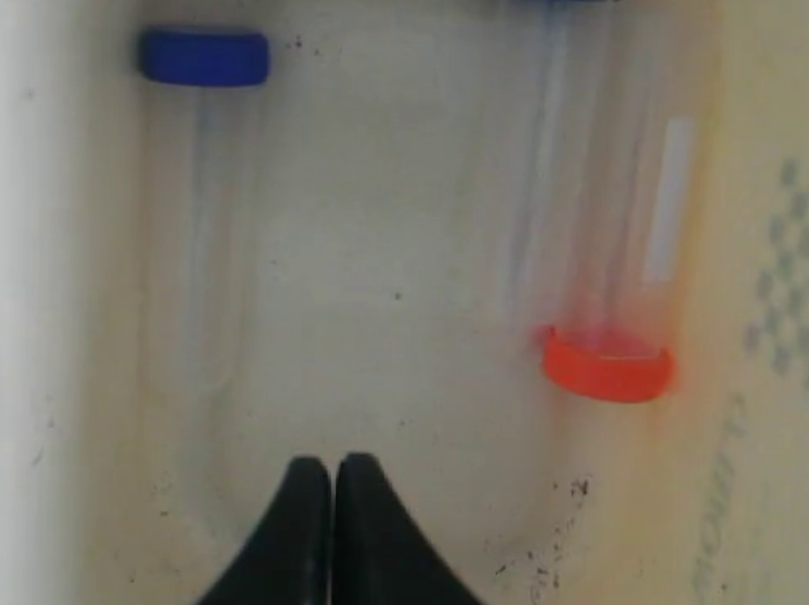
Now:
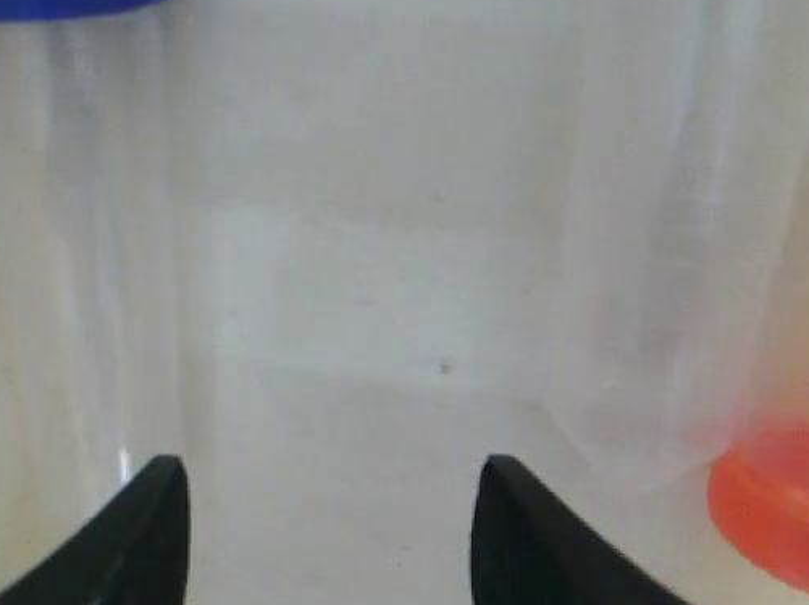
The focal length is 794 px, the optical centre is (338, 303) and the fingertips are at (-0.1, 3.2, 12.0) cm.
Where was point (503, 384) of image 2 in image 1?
[430, 303]
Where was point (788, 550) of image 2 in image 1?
[583, 377]
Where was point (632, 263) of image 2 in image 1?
[496, 219]
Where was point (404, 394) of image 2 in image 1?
[373, 313]
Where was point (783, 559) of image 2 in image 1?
[581, 382]
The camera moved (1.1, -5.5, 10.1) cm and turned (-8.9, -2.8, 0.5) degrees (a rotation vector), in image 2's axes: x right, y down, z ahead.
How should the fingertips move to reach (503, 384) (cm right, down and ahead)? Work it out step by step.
In image 1: (430, 303)
Lens distortion: small
Corrected for the turn = (430, 303) rotated by (8.9, 2.8, -0.5) degrees = (470, 177)
Disparity in y = 177 - 384 = -207 px
Pixels from centre = 177 - 303 = -126 px
Depth = (focal length × move down - pixels from centre × move ahead) / disparity = (794 × (-5.5) - (-126) × 10.1) / (-207) = (-4367 - (-1272.6)) / (-207) = -3094.4 / (-207) = 14.9 cm
Right of the camera = (x - centre x) × depth / focal length = (503 - 338) × 14.9 / 794 = 3.1 cm
Down from the camera = (y - centre y) × depth / focal length = (384 - 303) × 14.9 / 794 = 1.5 cm
Offset = (right, down, depth) - fingertips = (3.1, 1.5, 14.9) - (-0.1, 3.2, 12.0) = (3.2, -1.7, 2.9) cm
Between the fingers? no
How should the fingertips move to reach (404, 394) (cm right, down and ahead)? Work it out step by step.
In image 1: (373, 313)
Lens distortion: small
Corrected for the turn = (373, 313) rotated by (8.9, 2.8, -0.5) degrees = (412, 188)
Disparity in y = 188 - 394 = -206 px
Pixels from centre = 188 - 303 = -115 px
Depth = (focal length × move down - pixels from centre × move ahead) / disparity = (794 × (-5.5) - (-115) × 10.1) / (-206) = (-4367 - (-1161.5)) / (-206) = -3205.5 / (-206) = 15.6 cm
Right of the camera = (x - centre x) × depth / focal length = (404 - 338) × 15.6 / 794 = 1.3 cm
Down from the camera = (y - centre y) × depth / focal length = (394 - 303) × 15.6 / 794 = 1.8 cm
Offset = (right, down, depth) - fingertips = (1.3, 1.8, 15.6) - (-0.1, 3.2, 12.0) = (1.4, -1.4, 3.6) cm
Between the fingers? no
